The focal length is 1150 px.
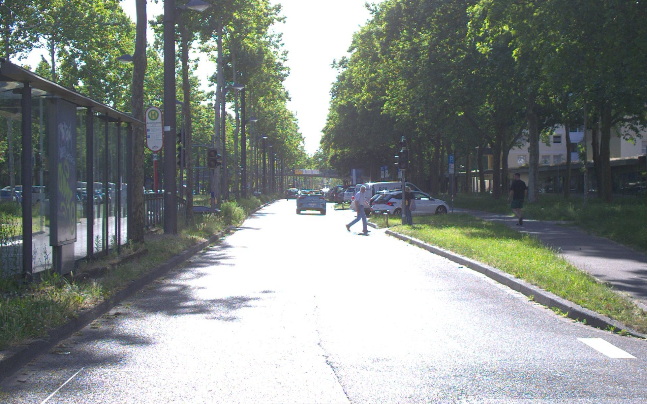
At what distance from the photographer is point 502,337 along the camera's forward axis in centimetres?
1206

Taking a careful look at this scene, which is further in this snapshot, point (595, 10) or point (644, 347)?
point (595, 10)

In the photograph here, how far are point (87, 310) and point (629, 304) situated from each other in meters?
6.25

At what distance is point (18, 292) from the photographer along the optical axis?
1261 cm

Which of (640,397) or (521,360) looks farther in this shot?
(521,360)

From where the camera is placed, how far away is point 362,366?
985cm

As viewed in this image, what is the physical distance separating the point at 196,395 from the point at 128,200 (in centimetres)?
1188

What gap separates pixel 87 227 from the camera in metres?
15.9

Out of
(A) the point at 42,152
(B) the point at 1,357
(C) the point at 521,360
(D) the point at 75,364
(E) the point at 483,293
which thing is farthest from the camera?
(E) the point at 483,293

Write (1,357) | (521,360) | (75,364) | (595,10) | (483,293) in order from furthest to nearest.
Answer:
(595,10), (483,293), (521,360), (75,364), (1,357)

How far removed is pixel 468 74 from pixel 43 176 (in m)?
49.6

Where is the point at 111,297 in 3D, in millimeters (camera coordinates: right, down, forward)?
(-2538, 1201, 13979)

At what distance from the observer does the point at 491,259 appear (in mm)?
21418

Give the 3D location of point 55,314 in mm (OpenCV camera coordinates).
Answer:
(-2628, 1142, 11393)

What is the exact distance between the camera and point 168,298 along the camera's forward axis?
1561cm

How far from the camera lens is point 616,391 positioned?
8.87 metres

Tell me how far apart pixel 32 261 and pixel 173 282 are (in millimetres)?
5019

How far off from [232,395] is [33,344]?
235 centimetres

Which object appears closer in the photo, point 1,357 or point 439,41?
point 1,357

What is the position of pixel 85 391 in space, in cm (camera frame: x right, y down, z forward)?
(-173, 141, 844)

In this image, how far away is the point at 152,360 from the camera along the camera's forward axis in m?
10.1

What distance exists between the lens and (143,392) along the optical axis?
333 inches

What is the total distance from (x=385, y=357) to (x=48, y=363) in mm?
2952
